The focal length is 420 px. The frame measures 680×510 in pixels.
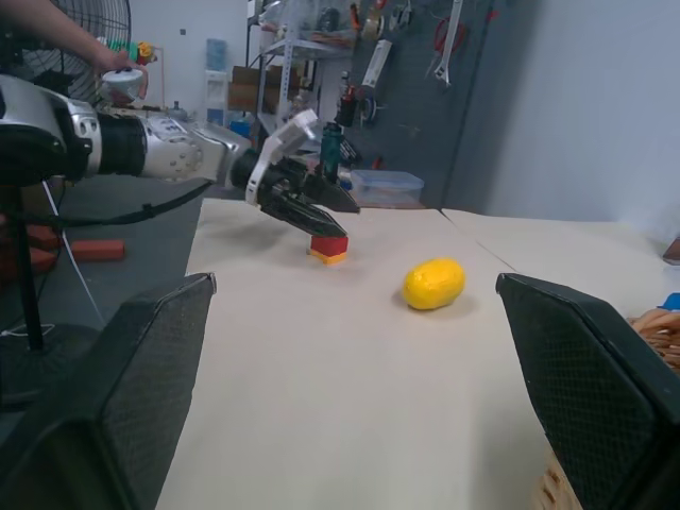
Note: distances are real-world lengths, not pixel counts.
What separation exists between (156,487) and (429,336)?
0.317m

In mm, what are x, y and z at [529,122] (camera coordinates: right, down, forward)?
(495, -332, 1052)

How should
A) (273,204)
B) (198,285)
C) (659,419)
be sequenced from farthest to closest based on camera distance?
(273,204), (198,285), (659,419)

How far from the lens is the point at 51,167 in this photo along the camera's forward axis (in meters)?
0.331

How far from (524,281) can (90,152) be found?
1.226 ft

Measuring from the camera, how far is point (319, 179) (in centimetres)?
47.3

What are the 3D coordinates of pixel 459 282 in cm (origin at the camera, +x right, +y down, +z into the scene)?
(11.7, 2.6, 38.9)

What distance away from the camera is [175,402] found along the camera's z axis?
7.5 cm

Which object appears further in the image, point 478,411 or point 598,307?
point 478,411

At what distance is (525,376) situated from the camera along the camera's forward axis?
9.1cm

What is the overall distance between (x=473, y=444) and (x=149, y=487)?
23.4 centimetres

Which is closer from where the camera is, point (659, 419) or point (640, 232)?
point (659, 419)

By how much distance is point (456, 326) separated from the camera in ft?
1.246

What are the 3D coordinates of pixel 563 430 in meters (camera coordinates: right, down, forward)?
(0.041, 0.032, 0.074)

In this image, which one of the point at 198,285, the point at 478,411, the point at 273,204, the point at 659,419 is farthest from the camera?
the point at 273,204

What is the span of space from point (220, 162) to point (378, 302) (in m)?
0.216

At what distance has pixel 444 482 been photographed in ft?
0.744

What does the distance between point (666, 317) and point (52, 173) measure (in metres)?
0.427

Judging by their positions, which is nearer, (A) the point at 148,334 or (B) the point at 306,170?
(A) the point at 148,334

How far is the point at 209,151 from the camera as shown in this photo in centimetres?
42.3

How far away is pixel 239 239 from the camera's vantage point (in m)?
0.502

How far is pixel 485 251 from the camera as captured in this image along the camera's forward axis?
56.6 centimetres

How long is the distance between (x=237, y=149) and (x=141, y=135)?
0.094 meters
